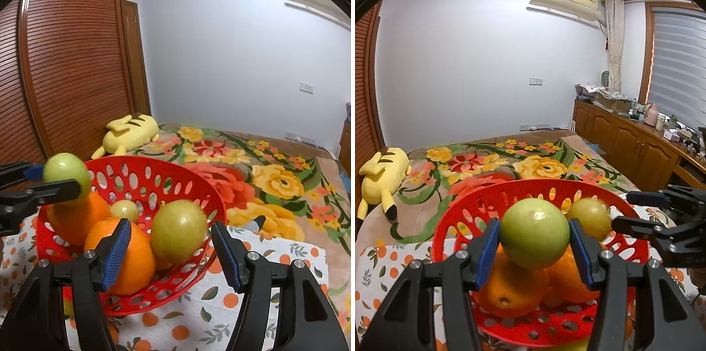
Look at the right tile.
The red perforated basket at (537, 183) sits 27 centimeters from the camera.
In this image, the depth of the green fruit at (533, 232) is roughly 9 centimeters.
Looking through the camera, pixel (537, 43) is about 150 centimeters away.
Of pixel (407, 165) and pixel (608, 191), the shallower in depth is pixel (608, 191).
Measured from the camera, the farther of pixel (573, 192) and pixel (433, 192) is pixel (433, 192).
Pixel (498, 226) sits 11 centimeters from the camera.
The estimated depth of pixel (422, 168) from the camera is 88 centimeters.
